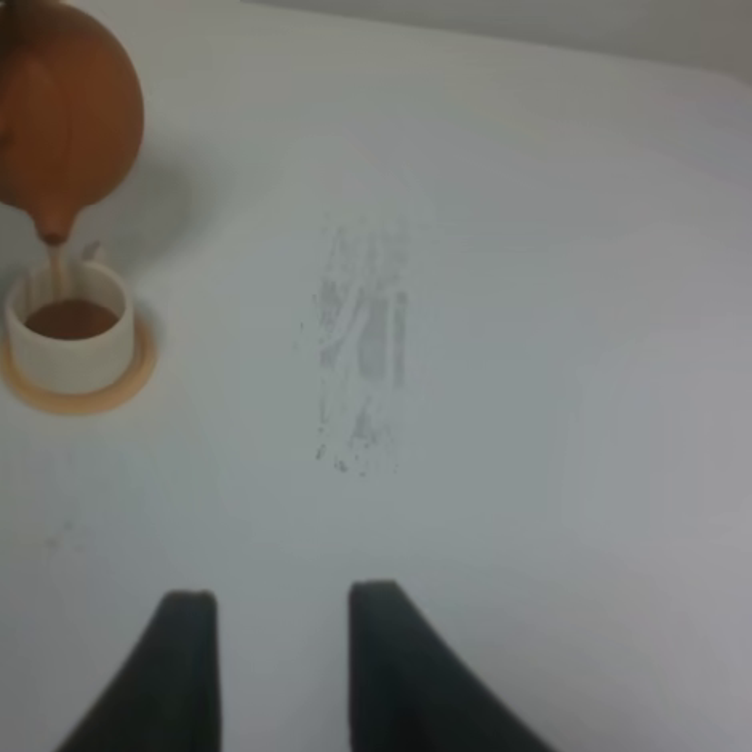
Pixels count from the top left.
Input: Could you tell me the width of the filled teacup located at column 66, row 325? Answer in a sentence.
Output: The real-world width of the filled teacup located at column 66, row 325 is close to 5.6 cm.
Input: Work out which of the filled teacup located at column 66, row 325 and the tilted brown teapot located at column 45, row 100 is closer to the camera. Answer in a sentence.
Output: In the comparison between the filled teacup located at column 66, row 325 and the tilted brown teapot located at column 45, row 100, the closer to the camera is the tilted brown teapot.
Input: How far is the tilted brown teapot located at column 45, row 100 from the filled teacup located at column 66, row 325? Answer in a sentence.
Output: From the tilted brown teapot located at column 45, row 100 to the filled teacup located at column 66, row 325 it is 12.5 cm.
